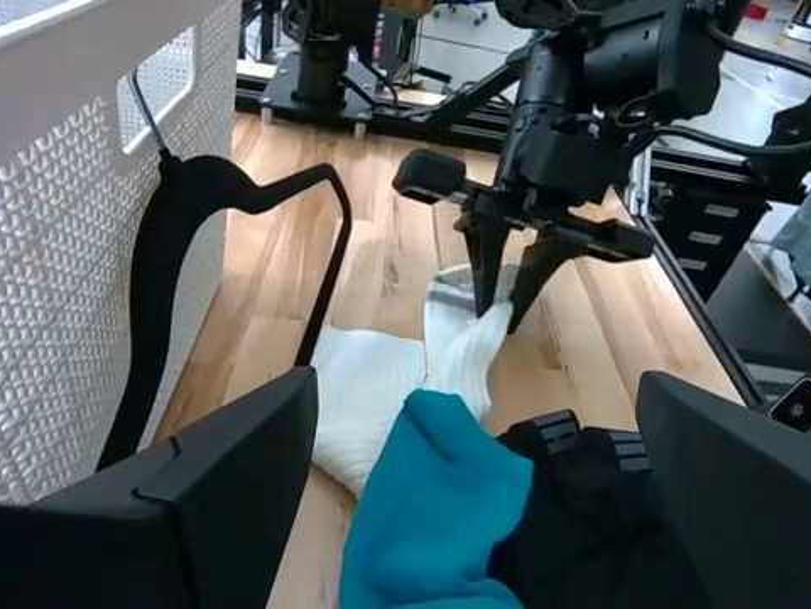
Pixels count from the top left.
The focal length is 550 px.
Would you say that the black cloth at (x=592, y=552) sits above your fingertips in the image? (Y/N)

N.

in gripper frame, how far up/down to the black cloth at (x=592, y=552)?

The gripper should go 14.2 cm down.

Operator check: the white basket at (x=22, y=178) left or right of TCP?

Left, I think.

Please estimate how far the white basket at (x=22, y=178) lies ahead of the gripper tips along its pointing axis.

The white basket at (x=22, y=178) is 3.6 cm ahead.

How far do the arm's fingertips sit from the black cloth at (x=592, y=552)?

19.0 cm.

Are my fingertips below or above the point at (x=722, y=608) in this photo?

The fingertips appear above the point at (x=722, y=608) in the photo.

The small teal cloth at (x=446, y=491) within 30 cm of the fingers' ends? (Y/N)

Y

